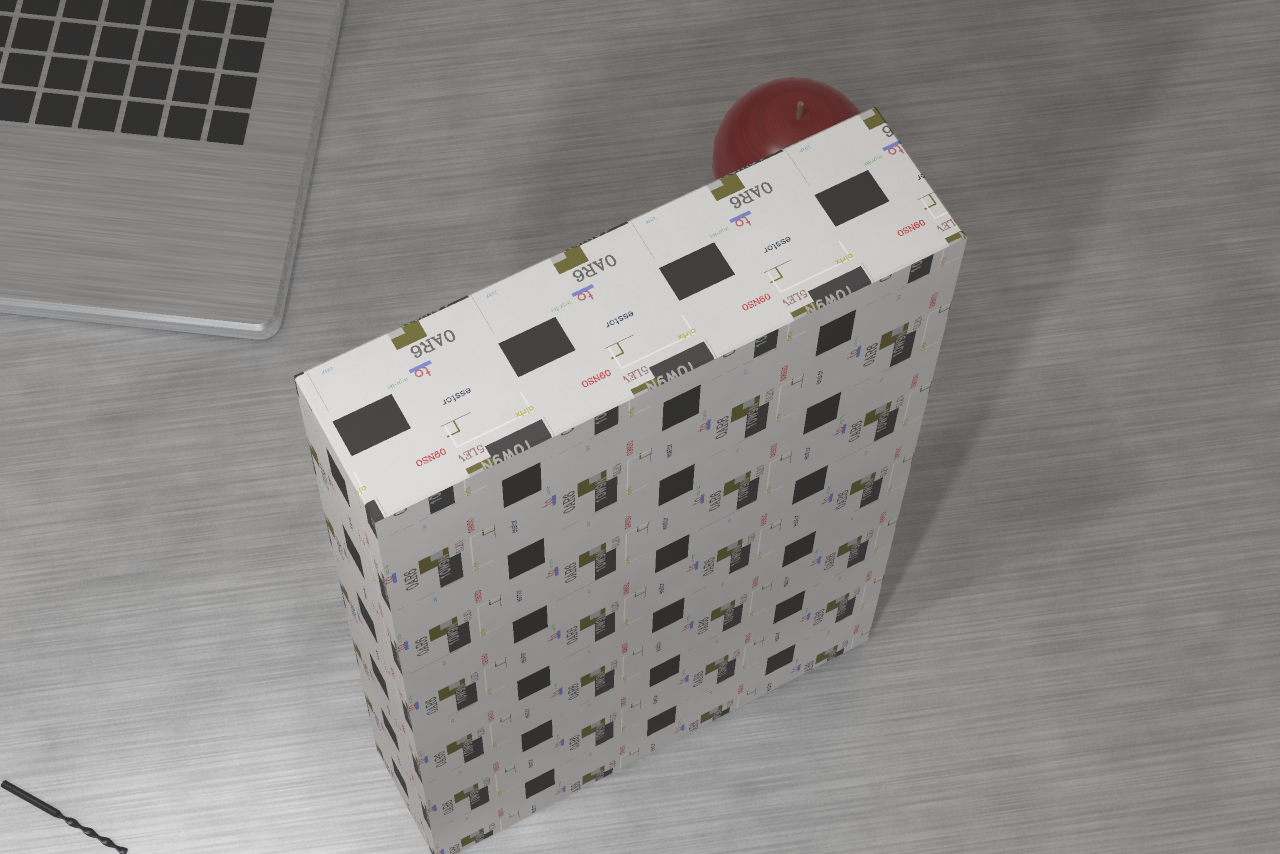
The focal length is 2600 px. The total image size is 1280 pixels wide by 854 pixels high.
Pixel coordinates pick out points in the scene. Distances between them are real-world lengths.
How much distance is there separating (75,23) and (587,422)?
517mm

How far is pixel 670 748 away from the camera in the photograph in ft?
3.36

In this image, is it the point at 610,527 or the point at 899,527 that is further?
the point at 899,527

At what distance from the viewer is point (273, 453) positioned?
1.08 metres

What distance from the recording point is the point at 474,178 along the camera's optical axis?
3.748ft

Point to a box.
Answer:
(633, 476)

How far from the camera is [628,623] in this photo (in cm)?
88.9

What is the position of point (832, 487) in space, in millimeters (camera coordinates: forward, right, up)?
(880, 65, -20)

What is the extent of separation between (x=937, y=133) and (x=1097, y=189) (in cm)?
7.5

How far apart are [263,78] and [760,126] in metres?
0.23

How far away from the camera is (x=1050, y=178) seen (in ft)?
3.76

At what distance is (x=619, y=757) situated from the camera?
1.01 m

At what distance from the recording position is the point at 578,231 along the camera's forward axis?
1131 millimetres

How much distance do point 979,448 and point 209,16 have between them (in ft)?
1.29

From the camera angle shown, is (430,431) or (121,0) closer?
(430,431)

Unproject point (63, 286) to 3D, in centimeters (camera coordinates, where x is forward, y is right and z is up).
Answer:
(110.1, -24.4, 5.9)

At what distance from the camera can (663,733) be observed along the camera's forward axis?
101.1 centimetres

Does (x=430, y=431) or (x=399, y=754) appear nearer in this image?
(x=430, y=431)
